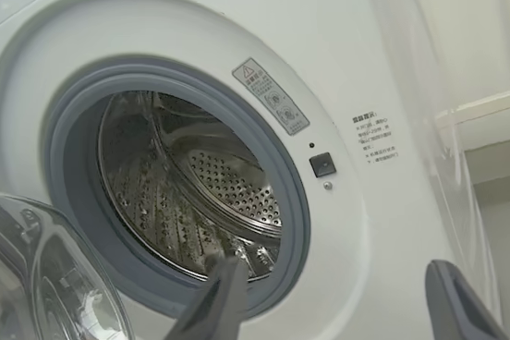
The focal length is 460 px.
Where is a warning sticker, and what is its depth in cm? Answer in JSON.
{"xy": [250, 72], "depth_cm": 40.7}
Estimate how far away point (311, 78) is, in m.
0.380
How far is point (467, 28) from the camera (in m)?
1.088
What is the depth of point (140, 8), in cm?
40.0
